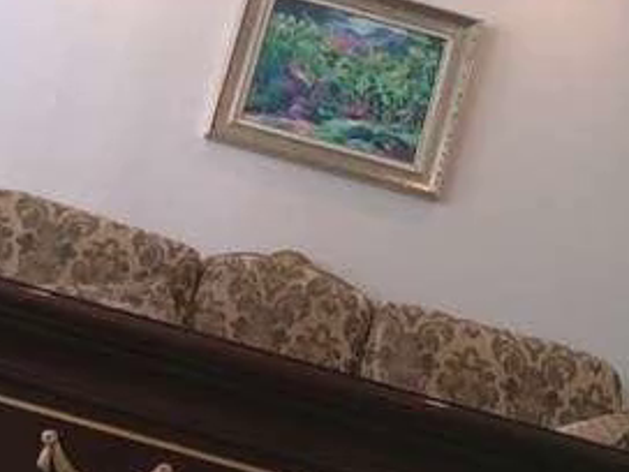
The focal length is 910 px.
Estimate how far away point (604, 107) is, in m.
3.017
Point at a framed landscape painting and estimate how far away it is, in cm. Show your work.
Pixel: (345, 79)
Edges: (234, 49), (459, 109)
Apparent size = √((459 − 234)² + (109 − 49)²) = 233 px
Actual size ≈ 78.1 cm
Distance from the camera = focal length × actual size ÷ apparent size = 910 × 78.1 ÷ 233 = 305.0 cm
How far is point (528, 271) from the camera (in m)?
2.946
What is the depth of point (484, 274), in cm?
294.9
